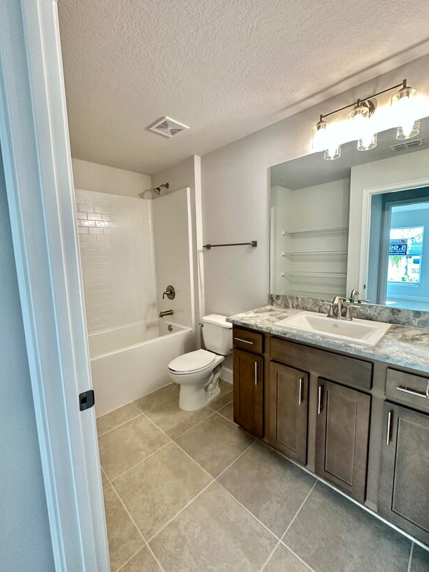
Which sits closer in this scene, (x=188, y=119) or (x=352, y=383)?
(x=352, y=383)

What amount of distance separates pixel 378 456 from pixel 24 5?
1958 millimetres

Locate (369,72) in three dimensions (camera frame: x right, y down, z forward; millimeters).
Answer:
(882, -1215, 1344)

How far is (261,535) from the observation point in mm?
1171

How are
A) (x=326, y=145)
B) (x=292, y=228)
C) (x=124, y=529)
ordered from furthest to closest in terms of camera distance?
(x=292, y=228)
(x=326, y=145)
(x=124, y=529)

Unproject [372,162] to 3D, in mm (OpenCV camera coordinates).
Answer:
(979, -768, 1472)

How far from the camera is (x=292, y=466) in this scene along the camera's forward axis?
154 cm

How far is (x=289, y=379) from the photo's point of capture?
1409mm

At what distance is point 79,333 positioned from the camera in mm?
698

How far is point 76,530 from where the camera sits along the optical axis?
740 mm

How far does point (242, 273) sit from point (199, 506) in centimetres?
165

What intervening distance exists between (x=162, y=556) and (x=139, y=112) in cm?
252

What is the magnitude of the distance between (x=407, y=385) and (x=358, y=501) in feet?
2.25

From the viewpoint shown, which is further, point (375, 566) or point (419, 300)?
point (419, 300)

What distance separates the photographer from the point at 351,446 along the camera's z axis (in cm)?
119

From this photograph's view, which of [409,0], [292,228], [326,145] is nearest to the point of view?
[409,0]

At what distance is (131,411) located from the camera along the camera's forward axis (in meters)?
2.13

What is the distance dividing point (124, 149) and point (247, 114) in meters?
1.21

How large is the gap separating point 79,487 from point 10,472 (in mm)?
192

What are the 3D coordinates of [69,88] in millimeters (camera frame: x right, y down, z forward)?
(-859, -1178, 1434)

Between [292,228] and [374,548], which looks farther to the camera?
[292,228]

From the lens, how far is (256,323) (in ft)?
5.04

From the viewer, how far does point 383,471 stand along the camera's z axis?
1.10 m
